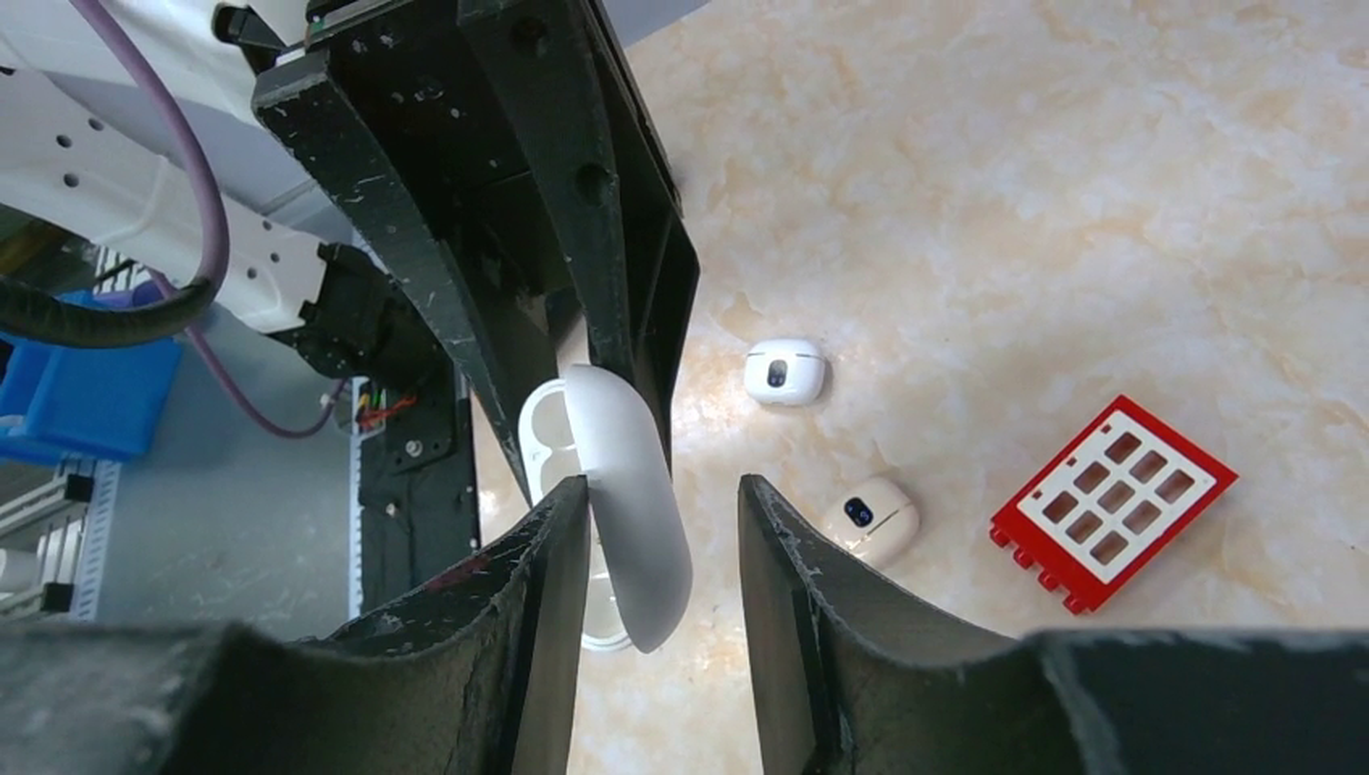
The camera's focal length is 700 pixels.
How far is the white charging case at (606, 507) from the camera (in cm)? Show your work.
Physical size ≈ 6.4 cm
Endpoints: (568, 368), (646, 652)
Size in pixels = √((646 - 568)² + (652 - 368)²) = 295 px
Depth = focal length × physical size / size in pixels = 700 × 6.4 / 295 = 15.2 cm
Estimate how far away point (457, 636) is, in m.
0.07
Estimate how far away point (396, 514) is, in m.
0.57
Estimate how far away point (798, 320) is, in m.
0.49
